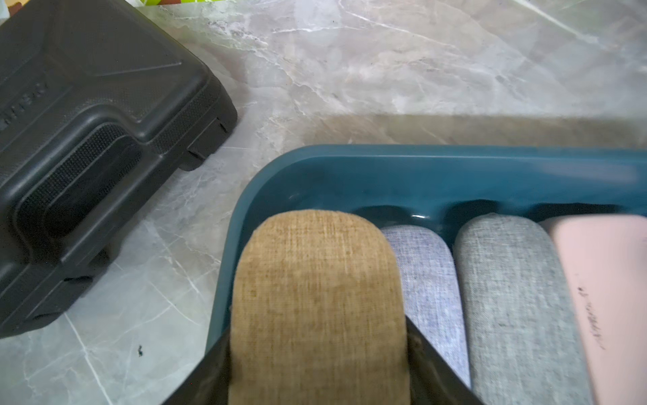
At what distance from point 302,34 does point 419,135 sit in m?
0.160

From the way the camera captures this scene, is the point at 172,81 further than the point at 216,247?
No

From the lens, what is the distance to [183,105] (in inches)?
6.33

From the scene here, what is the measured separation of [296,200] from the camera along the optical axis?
0.539 ft

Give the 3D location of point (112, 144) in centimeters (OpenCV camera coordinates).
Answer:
(-16.0, -4.0, 17.4)

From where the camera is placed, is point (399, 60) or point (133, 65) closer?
point (133, 65)

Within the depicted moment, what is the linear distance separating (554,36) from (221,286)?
353 millimetres

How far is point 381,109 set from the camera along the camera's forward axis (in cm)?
21.4

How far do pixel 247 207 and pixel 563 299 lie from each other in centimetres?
18.7

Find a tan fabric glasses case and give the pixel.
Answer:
[315, 280]

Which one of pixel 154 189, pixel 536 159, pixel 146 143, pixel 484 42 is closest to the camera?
pixel 536 159

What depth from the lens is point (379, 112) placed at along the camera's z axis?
21.3 centimetres

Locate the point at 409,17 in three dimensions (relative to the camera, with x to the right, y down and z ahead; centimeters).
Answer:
(9.3, -18.0, 23.8)

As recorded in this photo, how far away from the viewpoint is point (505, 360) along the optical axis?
125 millimetres

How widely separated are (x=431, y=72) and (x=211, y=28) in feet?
0.790

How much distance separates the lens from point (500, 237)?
0.467 feet

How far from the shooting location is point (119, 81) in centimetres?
16.0

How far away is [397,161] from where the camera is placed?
0.423 ft
